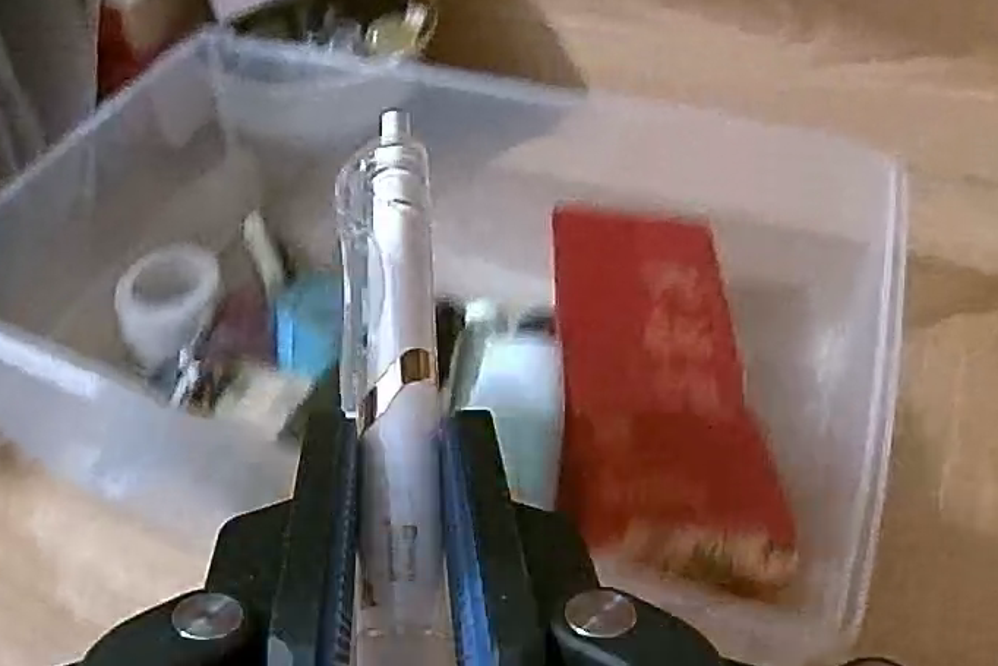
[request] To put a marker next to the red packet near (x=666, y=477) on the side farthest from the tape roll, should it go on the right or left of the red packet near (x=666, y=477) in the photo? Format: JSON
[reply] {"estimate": "right"}
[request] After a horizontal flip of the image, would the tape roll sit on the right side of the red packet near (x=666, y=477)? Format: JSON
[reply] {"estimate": "yes"}
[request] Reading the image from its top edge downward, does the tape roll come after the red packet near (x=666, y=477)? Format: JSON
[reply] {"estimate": "no"}
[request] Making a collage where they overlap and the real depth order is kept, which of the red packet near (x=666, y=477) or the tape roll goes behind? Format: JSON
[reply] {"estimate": "the tape roll"}
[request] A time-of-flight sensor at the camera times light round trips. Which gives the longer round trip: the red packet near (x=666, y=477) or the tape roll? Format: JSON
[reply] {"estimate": "the tape roll"}
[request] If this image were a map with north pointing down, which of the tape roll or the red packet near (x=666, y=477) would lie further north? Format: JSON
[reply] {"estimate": "the red packet"}
